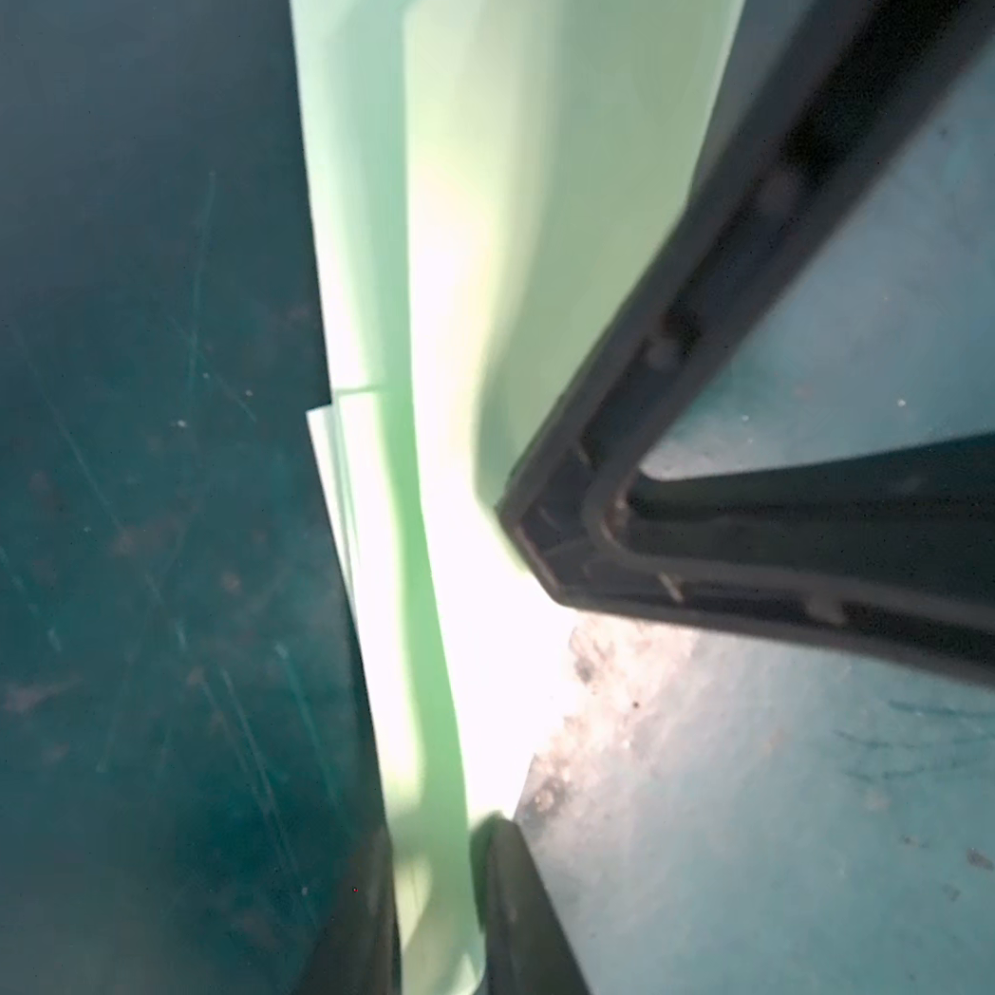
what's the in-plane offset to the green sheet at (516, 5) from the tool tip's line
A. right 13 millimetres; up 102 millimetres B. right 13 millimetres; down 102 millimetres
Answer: A
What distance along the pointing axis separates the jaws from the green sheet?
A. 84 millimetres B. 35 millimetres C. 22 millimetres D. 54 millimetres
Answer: D
